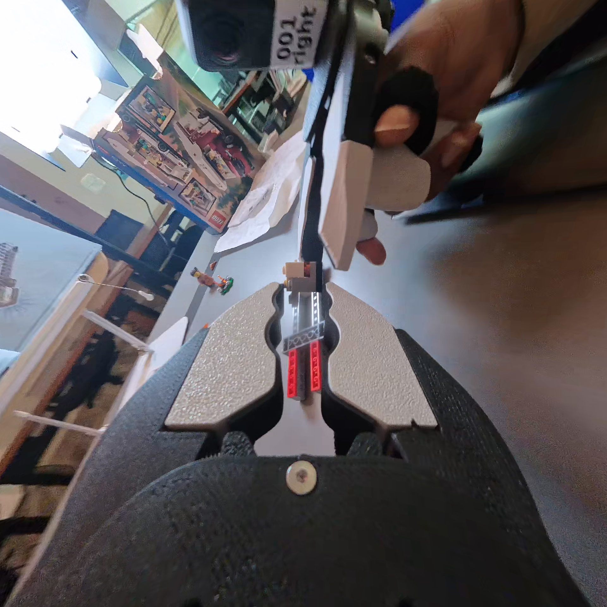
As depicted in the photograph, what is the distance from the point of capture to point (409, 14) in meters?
0.518

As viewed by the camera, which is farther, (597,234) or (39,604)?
(597,234)

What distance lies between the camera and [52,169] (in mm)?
3589

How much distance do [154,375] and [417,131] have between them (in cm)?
14.8

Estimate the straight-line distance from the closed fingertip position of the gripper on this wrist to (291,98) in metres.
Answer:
1.037

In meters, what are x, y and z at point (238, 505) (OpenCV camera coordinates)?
(-0.012, 0.036, 0.046)

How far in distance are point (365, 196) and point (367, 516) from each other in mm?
113

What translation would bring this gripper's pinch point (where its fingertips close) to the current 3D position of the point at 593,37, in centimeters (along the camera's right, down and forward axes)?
(21.3, -18.7, 4.3)

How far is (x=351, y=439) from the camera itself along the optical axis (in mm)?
72

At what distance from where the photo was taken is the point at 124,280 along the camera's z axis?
1.519m

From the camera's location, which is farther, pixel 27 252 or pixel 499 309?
pixel 27 252

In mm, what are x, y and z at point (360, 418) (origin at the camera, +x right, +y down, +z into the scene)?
(15, 30, 66)

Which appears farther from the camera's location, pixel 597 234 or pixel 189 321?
pixel 189 321

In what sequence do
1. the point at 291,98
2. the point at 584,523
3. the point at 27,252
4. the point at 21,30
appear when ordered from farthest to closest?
the point at 291,98 > the point at 21,30 > the point at 27,252 > the point at 584,523

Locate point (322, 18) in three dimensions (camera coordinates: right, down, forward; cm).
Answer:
(1.1, -16.7, 14.9)

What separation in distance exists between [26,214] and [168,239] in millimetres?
1778

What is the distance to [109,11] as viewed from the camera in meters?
3.888

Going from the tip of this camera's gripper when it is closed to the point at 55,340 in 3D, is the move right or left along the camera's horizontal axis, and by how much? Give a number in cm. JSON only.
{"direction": "left", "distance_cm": 31.2}

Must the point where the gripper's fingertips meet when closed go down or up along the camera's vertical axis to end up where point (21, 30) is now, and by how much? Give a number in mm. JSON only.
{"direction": "up", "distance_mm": 469}

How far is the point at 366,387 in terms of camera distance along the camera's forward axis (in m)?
0.073

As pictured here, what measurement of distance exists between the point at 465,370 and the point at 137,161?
0.609m

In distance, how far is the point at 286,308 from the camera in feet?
0.936

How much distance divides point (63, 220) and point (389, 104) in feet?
5.489

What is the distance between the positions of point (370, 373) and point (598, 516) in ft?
0.354

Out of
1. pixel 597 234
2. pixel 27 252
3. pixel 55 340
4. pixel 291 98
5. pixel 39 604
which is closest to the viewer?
pixel 39 604

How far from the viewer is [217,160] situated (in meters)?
0.560

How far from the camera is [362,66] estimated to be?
10.8cm
